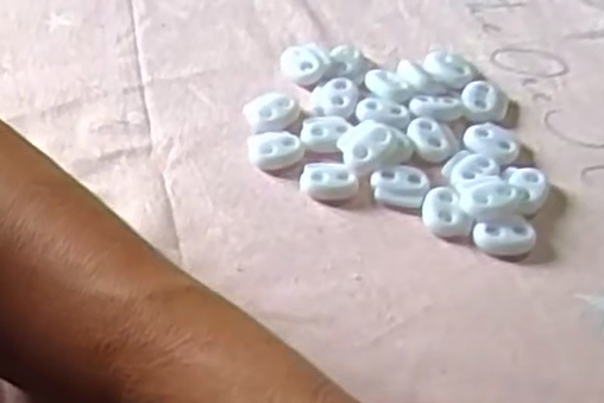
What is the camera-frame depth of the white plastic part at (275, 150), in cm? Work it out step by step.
Edge pixels: (247, 152), (304, 152)
Physical span across the line of sight ≈ 2.2 cm
Span in the image = 304 − 247 = 57 px
Focal length ≈ 870 px
Distance from the camera = focal length × physical span ÷ span in the image = 870 × 2.2 ÷ 57 = 33.6 cm
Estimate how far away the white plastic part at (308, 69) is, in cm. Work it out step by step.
Edge pixels: (279, 66), (330, 66)
Physical span across the line of sight ≈ 2.2 cm
Span in the image = 330 − 279 = 51 px
Distance from the camera = focal length × physical span ÷ span in the image = 870 × 2.2 ÷ 51 = 37.5 cm
